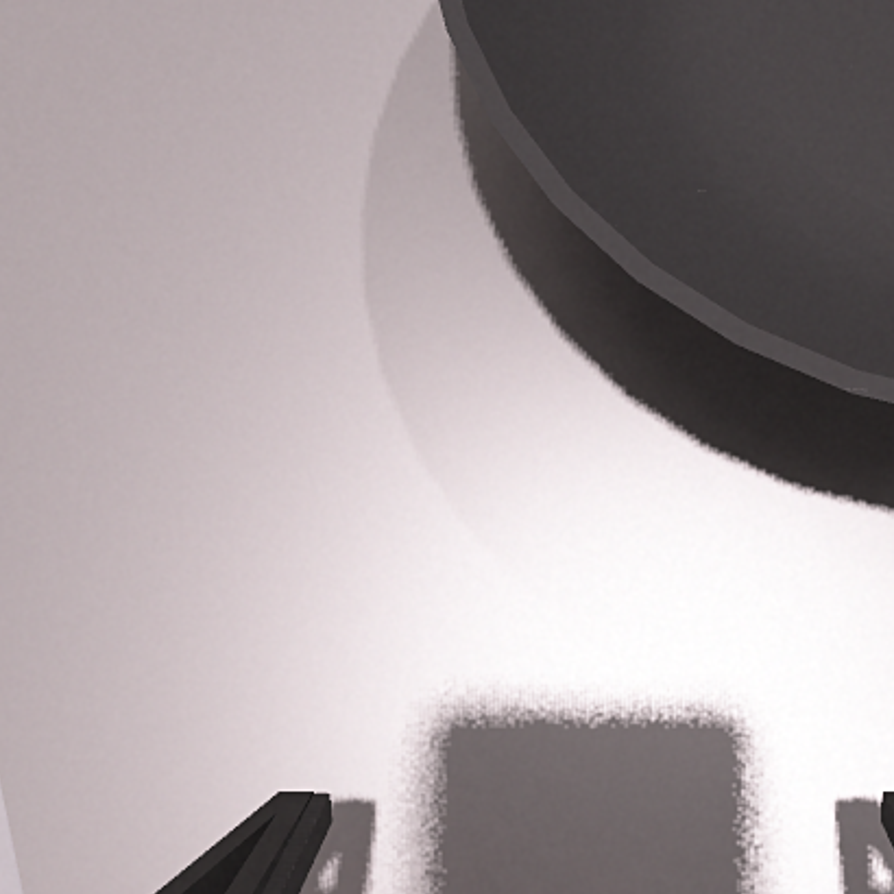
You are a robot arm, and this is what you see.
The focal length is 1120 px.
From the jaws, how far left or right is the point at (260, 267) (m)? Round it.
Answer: Left: 0.06 m.
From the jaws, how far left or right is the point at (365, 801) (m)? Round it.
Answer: Left: 0.04 m.
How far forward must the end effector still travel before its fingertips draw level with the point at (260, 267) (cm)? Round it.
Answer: 7 cm.
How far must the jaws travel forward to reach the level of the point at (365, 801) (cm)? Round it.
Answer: 3 cm.
